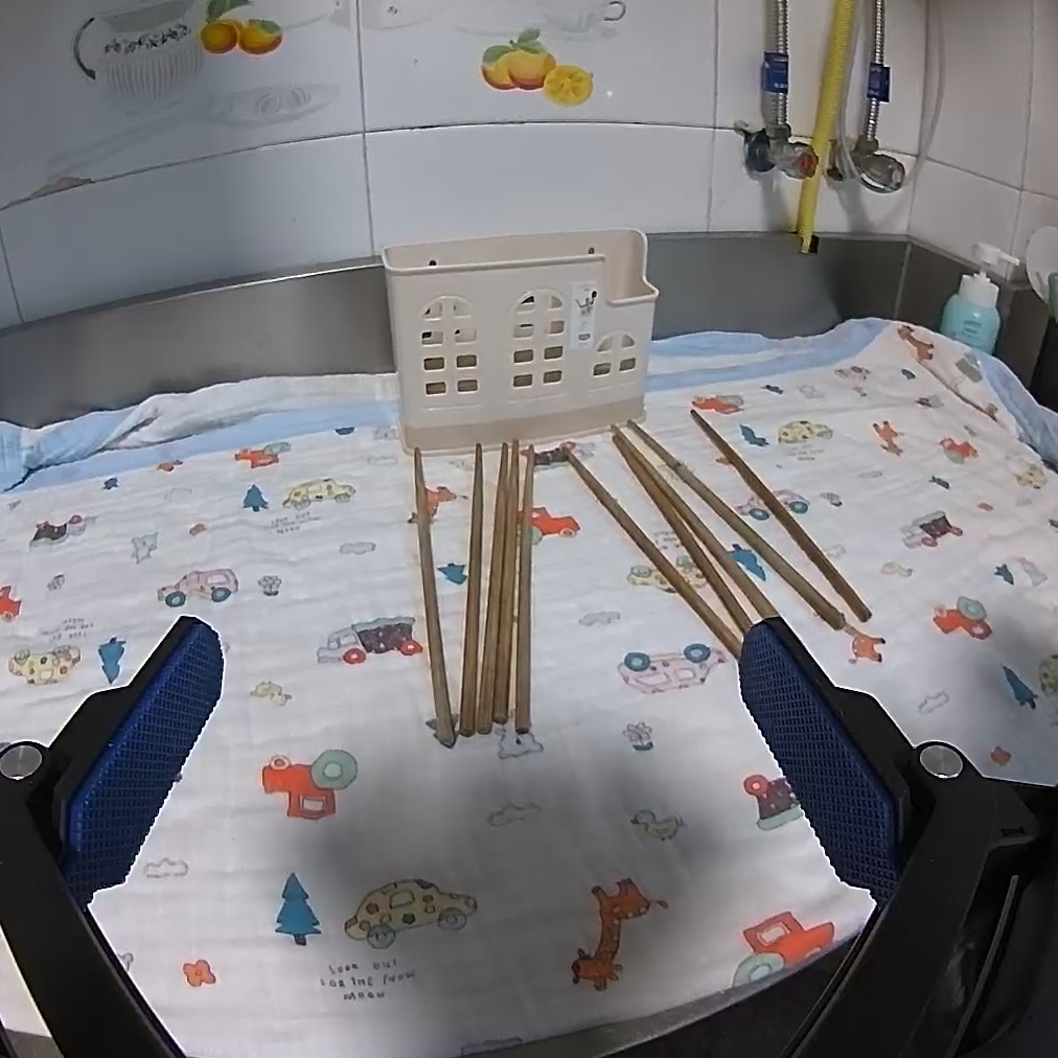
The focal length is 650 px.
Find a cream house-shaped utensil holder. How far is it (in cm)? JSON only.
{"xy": [516, 339], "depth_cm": 43.5}
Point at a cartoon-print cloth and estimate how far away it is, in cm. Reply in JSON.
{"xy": [343, 891], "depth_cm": 20.7}
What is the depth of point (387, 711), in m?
0.29
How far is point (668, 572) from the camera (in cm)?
35.6
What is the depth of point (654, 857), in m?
0.22
